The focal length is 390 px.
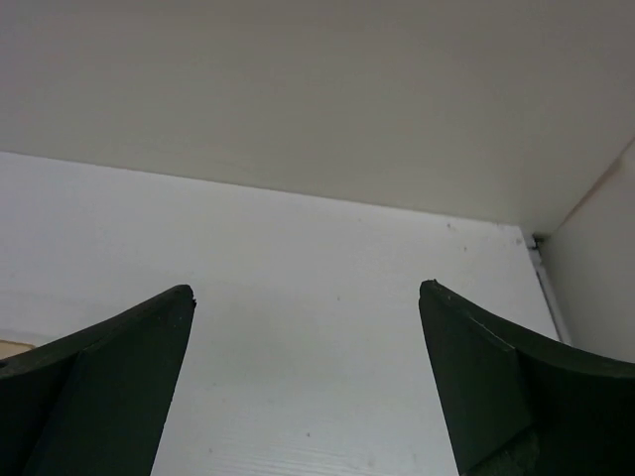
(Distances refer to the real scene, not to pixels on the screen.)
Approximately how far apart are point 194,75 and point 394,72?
0.223m

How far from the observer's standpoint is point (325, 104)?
0.457 meters

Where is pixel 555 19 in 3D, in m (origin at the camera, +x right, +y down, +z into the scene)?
(0.224, -0.210, 0.368)

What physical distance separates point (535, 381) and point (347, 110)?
430 mm

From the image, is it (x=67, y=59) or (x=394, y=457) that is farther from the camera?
(x=67, y=59)

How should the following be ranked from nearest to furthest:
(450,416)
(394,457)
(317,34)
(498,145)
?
(450,416) < (394,457) < (317,34) < (498,145)

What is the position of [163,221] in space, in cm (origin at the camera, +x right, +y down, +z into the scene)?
(-19.8, -2.4, 49.5)

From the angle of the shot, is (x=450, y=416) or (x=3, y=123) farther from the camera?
(x=3, y=123)

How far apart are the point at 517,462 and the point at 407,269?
422mm

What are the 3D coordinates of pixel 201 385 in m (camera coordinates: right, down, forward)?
(-0.112, 0.137, 0.371)

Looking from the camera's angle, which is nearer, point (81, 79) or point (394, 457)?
point (394, 457)

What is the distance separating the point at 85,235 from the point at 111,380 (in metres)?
0.443

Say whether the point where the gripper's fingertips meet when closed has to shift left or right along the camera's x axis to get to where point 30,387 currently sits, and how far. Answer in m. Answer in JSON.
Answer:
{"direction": "left", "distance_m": 0.045}

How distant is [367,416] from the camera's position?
0.370 metres

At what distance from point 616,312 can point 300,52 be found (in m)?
0.450

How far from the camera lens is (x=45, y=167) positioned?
0.532 m

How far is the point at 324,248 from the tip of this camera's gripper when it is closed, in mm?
350

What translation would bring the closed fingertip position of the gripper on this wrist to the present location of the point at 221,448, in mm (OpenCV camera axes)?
(-80, 161, 189)

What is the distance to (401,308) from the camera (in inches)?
17.87

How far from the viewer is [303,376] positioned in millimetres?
388

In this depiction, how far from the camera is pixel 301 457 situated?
34.0cm

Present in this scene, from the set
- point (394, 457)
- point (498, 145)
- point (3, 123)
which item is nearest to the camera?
point (394, 457)

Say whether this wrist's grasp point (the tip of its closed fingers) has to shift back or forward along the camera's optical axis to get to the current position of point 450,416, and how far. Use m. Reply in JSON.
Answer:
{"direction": "back", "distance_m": 0.033}

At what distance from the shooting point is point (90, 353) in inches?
3.31

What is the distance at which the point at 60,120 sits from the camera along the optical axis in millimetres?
502

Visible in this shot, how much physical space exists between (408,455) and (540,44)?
16.38 inches

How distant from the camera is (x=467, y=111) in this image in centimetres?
44.9
